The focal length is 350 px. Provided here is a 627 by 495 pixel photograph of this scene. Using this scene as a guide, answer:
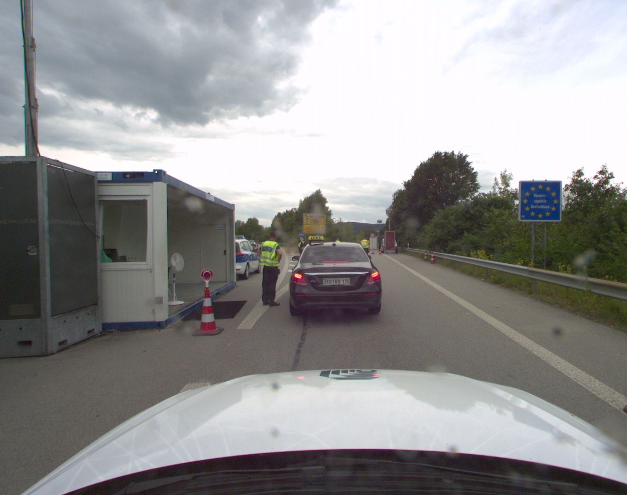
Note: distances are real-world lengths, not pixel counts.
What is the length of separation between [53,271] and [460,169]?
42560 millimetres

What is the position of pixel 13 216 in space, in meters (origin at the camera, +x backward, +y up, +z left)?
(-5.14, 0.43, 4.05)

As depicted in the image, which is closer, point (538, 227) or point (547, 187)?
point (547, 187)

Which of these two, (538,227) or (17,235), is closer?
(17,235)

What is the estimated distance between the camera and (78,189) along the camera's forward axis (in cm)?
595

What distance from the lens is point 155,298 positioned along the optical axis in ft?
21.4

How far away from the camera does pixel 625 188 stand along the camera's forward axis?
1277 centimetres

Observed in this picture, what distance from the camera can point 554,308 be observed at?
23.4ft

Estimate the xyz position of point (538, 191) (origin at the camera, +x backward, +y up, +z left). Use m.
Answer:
(-12.15, 2.06, -8.36)

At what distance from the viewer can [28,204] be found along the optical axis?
201 inches

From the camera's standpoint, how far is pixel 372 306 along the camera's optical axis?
22.3 feet

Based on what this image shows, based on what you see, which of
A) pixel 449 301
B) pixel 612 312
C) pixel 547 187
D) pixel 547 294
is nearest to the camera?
pixel 612 312

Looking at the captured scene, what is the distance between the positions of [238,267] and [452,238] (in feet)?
51.1

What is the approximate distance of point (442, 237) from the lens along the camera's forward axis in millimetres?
23206

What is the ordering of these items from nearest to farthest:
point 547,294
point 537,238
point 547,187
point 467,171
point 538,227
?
point 547,294
point 547,187
point 537,238
point 538,227
point 467,171

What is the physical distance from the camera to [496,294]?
9200mm

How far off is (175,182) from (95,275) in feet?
6.91

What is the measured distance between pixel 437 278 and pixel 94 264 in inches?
437

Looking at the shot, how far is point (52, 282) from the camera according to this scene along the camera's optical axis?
527 cm

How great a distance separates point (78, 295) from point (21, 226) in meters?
1.35

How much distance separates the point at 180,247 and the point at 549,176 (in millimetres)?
13732

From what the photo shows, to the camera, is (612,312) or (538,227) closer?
(612,312)

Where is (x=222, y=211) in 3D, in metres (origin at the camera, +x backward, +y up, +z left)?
(-12.41, 1.26, 3.06)
